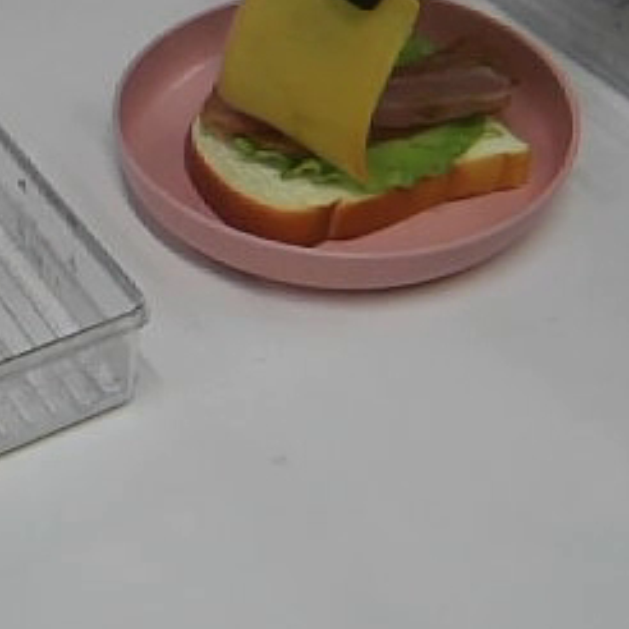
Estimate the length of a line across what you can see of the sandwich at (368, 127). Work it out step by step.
Real size ≈ 14.0 cm
Opposite edges: (222, 68), (513, 187)
Size in pixels = √((513 − 222)² + (187 − 68)²) = 314 px
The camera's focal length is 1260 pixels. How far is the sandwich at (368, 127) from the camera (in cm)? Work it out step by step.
Distance = focal length × real size / size in pixels = 1260 × 14.0 / 314 = 56.2 cm
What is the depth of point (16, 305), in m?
0.538
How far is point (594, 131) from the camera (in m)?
0.610
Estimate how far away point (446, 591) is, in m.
0.435
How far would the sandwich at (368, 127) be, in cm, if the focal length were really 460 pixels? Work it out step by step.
Distance = focal length × real size / size in pixels = 460 × 14.0 / 314 = 20.5 cm
